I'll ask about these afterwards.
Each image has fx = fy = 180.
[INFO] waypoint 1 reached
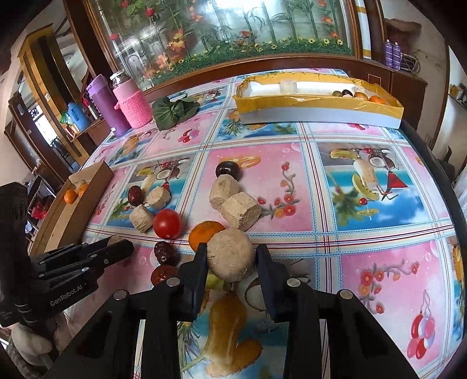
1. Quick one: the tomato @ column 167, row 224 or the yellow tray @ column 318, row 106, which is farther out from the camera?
The yellow tray.
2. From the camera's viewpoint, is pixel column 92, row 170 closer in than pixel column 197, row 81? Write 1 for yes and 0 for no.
1
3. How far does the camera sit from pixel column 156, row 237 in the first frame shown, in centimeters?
18.1 centimetres.
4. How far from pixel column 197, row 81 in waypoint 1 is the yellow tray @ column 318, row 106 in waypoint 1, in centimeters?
114.9 centimetres.
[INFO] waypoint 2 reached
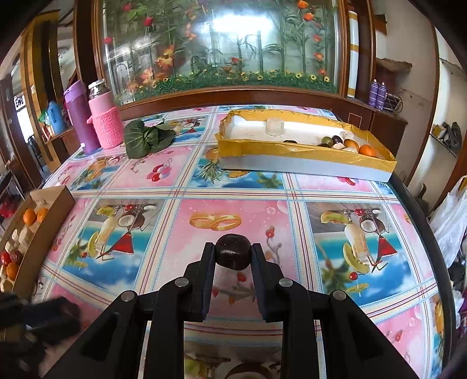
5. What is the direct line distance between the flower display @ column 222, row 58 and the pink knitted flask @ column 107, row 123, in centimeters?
100.4 centimetres.
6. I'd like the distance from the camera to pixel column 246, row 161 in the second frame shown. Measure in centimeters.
23.5 centimetres.
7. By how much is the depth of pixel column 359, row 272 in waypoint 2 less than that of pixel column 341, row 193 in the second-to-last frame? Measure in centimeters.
2.7 centimetres.
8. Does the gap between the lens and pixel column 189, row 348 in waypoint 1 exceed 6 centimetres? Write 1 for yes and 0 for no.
1
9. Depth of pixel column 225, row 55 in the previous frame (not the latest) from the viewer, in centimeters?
93.5 centimetres.
